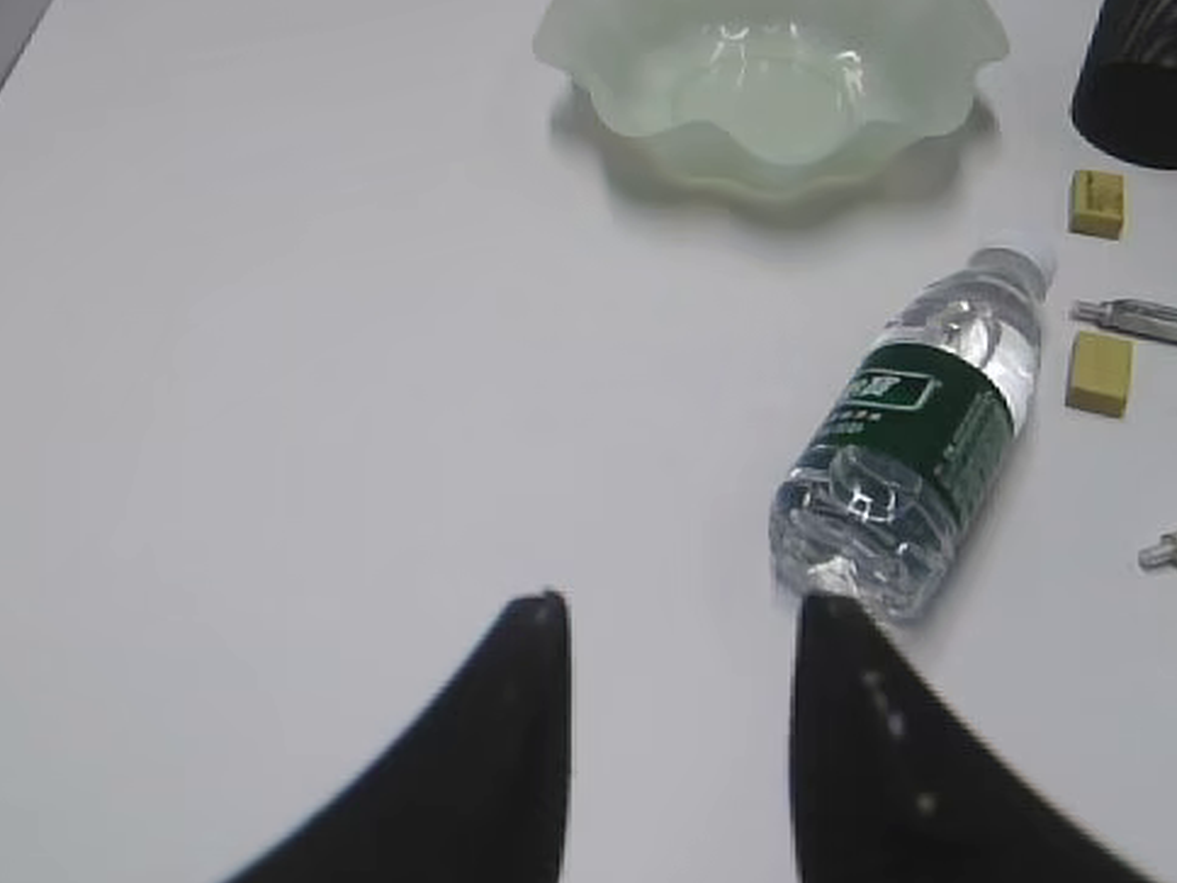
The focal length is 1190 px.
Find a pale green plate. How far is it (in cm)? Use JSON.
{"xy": [774, 45], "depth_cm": 63.0}
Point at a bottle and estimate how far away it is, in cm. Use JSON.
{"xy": [876, 507], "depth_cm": 37.1}
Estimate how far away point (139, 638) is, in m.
0.393
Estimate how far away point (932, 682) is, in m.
0.384
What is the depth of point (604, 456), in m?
0.446
